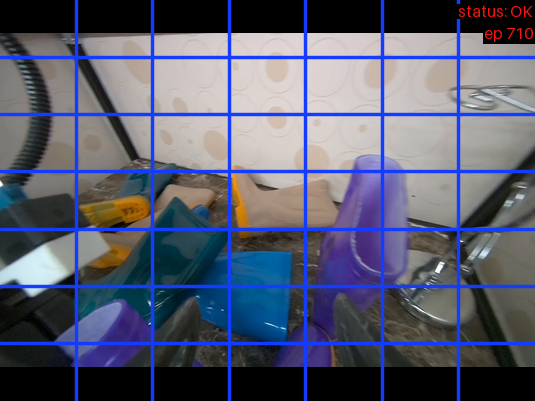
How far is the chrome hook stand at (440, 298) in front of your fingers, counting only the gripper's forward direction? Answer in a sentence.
Along where the gripper points, the separation between its tips and the chrome hook stand at (440, 298) is 17.8 centimetres.
